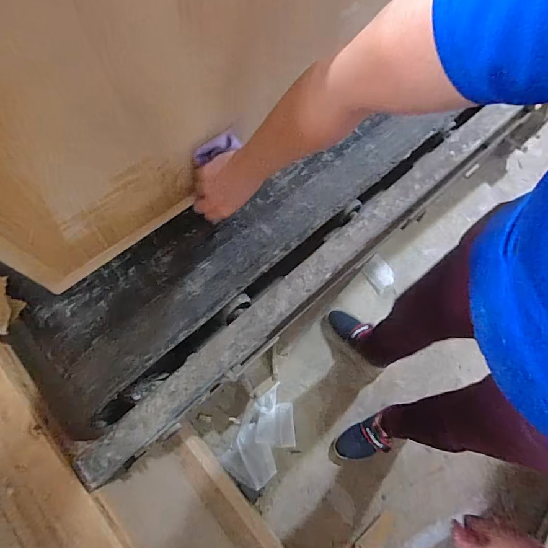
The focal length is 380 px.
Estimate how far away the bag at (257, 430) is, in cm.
114.2
